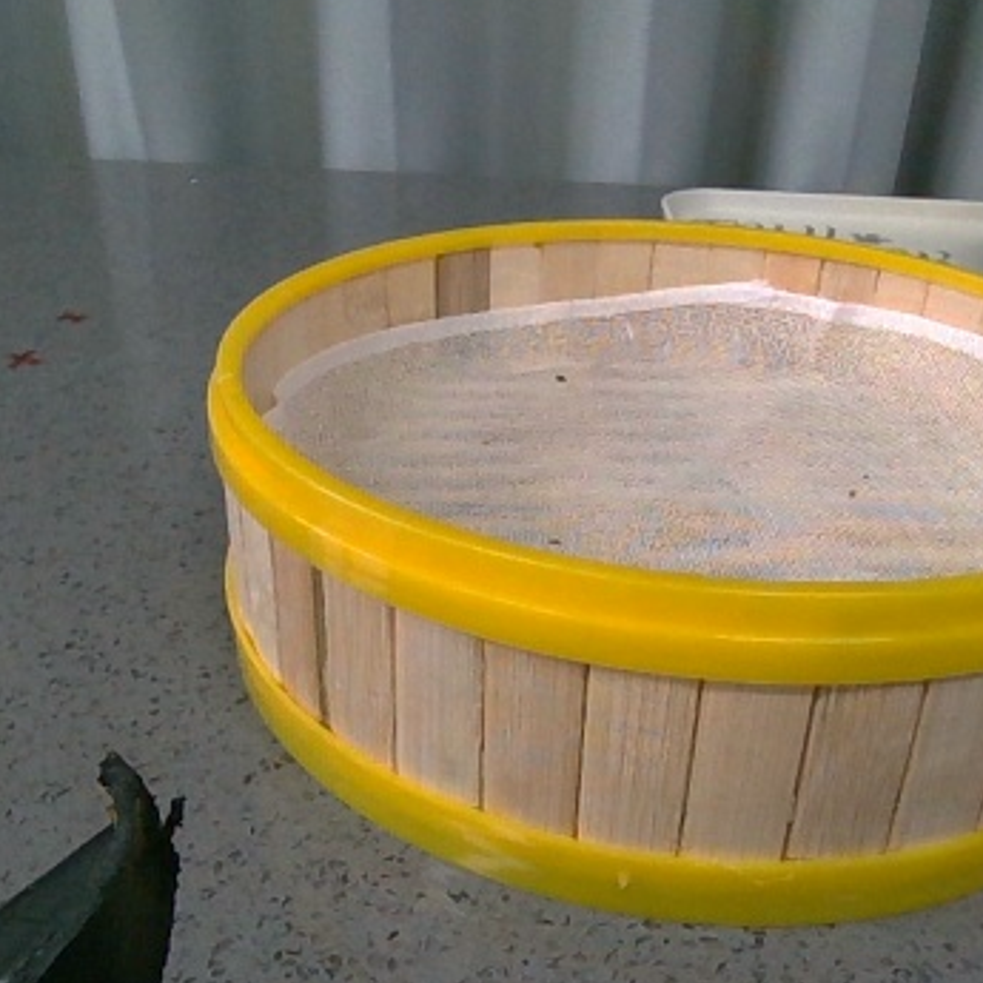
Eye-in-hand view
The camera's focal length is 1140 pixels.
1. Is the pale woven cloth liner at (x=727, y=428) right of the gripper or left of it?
For the pale woven cloth liner at (x=727, y=428), it's right.
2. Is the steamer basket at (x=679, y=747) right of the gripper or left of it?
For the steamer basket at (x=679, y=747), it's right.
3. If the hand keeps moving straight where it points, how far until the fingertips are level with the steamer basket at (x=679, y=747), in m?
0.068 m from the fingertips.
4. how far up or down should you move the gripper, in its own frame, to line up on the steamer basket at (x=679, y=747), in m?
For the arm to point straight at the steamer basket at (x=679, y=747), its up/down shift in the gripper's frame is 0.040 m down.
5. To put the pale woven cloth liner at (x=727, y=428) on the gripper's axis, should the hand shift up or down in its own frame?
To aim directly at the pale woven cloth liner at (x=727, y=428), the end effector must shift, in its own frame, down.
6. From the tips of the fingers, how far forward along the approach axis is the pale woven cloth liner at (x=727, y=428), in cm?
That'd be 21.9 cm.
